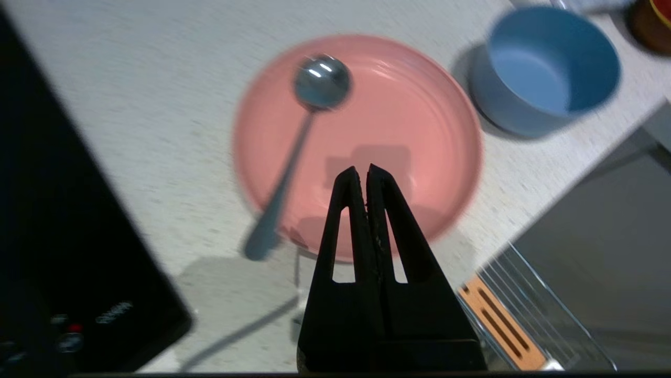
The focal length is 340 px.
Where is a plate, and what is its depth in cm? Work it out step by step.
Position in the image: (409, 120)
Endpoints: (232, 153), (480, 127)
Size in pixels = √((480 - 232)² + (153 - 127)²) = 249 px
Real size ≈ 19.9 cm
Distance = focal length × real size / size in pixels = 340 × 19.9 / 249 = 27.2 cm
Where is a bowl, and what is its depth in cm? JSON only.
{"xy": [550, 68], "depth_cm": 31.7}
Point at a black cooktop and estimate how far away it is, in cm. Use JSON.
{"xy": [63, 235], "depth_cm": 25.9}
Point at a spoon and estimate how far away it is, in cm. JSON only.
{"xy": [309, 115], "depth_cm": 29.8}
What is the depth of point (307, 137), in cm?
29.2
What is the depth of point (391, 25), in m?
0.342
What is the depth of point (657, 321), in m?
0.549
